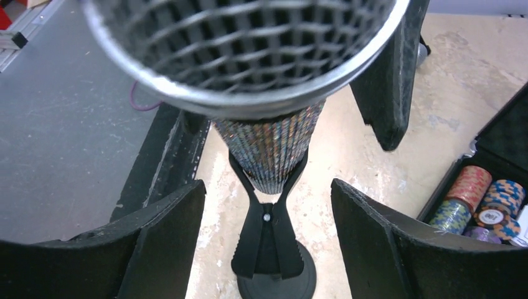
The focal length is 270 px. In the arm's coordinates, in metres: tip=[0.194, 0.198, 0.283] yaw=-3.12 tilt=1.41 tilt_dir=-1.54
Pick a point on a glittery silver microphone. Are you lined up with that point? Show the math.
Glittery silver microphone: pixel (248, 60)
Going straight down, the gripper lands at: (265, 201)
Offset right in the picture ≈ -0.001 m
Offset up in the picture ≈ -0.006 m (as if seen from straight overhead; perspective puts the point's pixel above the landing spot)
Picture right, in the arm's axes = (cos(yaw), sin(yaw)) = (cos(-3.12), sin(-3.12)) = (-1.000, -0.022)
Picture up, in the arm's axes = (-sin(yaw), cos(yaw)) = (0.022, -1.000)
Move = offset right × picture right + offset up × picture up = -0.001 × (-1.000, -0.022) + (-0.006) × (0.022, -1.000) = (0.001, 0.006) m
Target = tip + move = (0.194, 0.198) + (0.001, 0.006) = (0.195, 0.204) m
Distance to move = √(0.001² + 0.006²) = 0.006 m
Lined up (within 0.02 m)? 0.006 < 0.02, so yes
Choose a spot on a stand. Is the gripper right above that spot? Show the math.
Stand: pixel (272, 263)
Going straight down, the gripper lands at: (265, 201)
Offset right in the picture ≈ 0.003 m
Offset up in the picture ≈ -0.031 m
Picture right, in the arm's axes = (cos(yaw), sin(yaw)) = (cos(-3.12), sin(-3.12)) = (-1.000, -0.022)
Picture up, in the arm's axes = (-sin(yaw), cos(yaw)) = (0.022, -1.000)
Move = offset right × picture right + offset up × picture up = 0.003 × (-1.000, -0.022) + (-0.031) × (0.022, -1.000) = (-0.004, 0.031) m
Target = tip + move = (0.194, 0.198) + (-0.004, 0.031) = (0.190, 0.229) m
Distance to move = √((-0.004)² + 0.031²) = 0.031 m
Lined up (within 0.02 m)? 0.031 ≥ 0.02, so no
